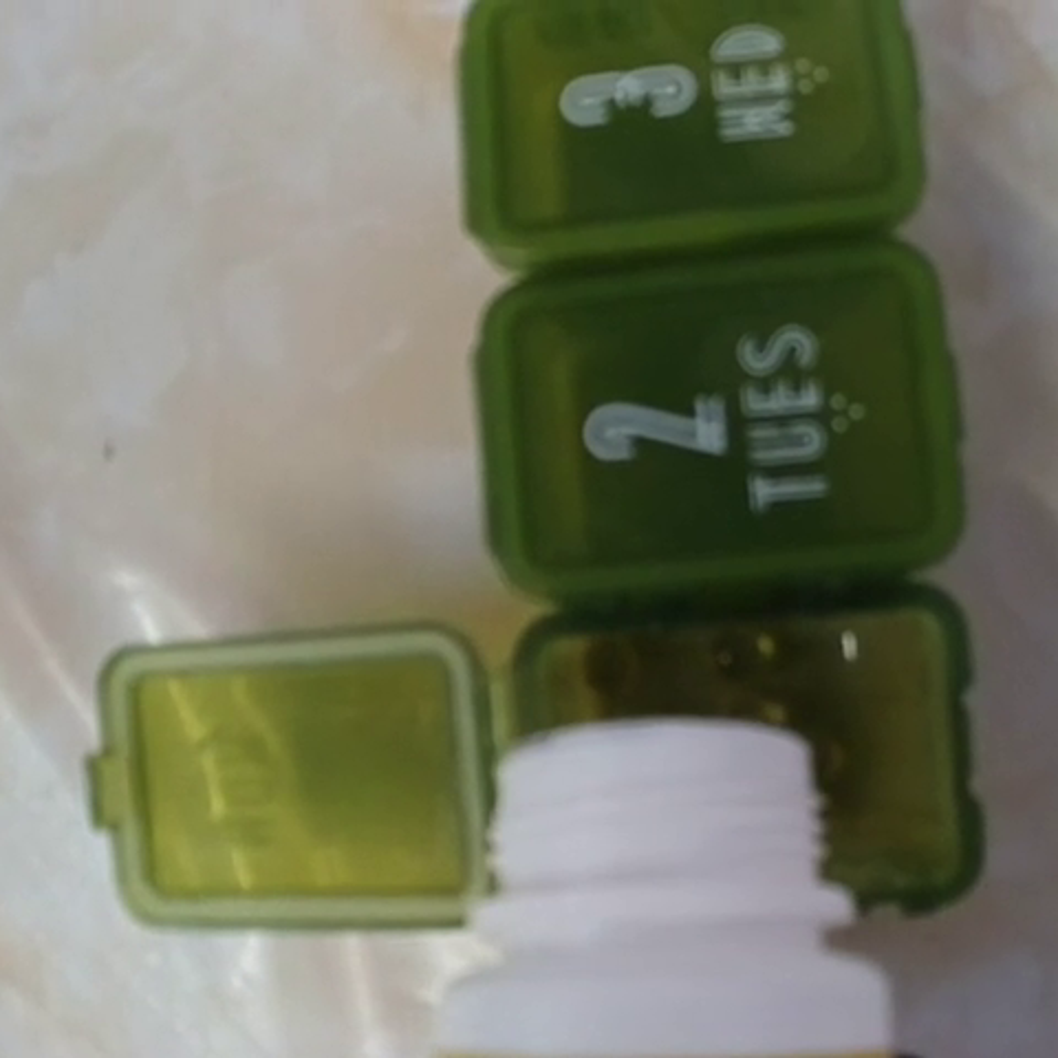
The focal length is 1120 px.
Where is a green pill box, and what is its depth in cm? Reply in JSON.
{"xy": [635, 126], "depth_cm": 9.5}
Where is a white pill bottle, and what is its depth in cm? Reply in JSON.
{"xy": [660, 920], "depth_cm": 7.4}
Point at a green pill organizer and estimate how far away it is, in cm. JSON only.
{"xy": [287, 781], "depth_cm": 10.3}
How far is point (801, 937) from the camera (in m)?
0.075
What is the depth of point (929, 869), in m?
0.093
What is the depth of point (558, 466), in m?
0.095
